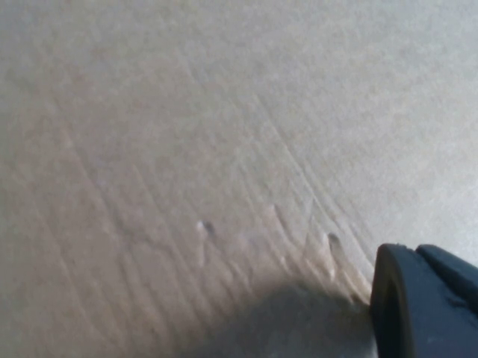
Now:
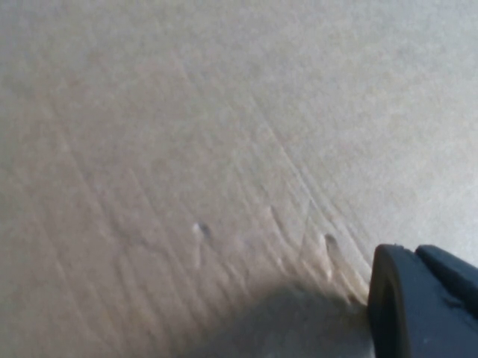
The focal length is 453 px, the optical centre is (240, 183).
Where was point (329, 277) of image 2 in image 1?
[332, 276]
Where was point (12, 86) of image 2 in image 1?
[15, 80]
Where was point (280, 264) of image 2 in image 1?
[283, 263]
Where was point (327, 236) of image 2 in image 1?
[330, 235]
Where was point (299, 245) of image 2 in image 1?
[302, 244]
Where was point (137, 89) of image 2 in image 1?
[140, 86]
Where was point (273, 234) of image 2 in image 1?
[277, 233]
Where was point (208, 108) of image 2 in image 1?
[211, 105]
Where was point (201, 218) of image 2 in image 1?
[205, 216]
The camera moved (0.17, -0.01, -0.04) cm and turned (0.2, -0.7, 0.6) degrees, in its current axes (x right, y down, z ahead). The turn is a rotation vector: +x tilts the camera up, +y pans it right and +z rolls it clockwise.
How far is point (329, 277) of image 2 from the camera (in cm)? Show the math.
Same point in image 1: (332, 276)
Lens distortion: small
With the camera's turn undone = (332, 276) rotated by (-0.2, 0.7, -0.6) degrees = (339, 277)
Disparity in x = 339 - 329 = 10 px
Pixels from centre = 339 - 240 = 99 px
Depth = (focal length * move right - pixels from centre * move ahead) / disparity = (453 * 0.17 - 99 * (-0.04)) / 10 = (77.01 - (-3.96)) / 10 = 80.97 / 10 = 8.1 cm
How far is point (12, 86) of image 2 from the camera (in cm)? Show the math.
Same point in image 1: (15, 80)
Lens distortion: small
With the camera's turn undone = (15, 80) rotated by (-0.2, 0.7, -0.6) degrees = (21, 85)
Disparity in x = 21 - 12 = 9 px, too small to triangulate
Depth ≈ 7.8 cm
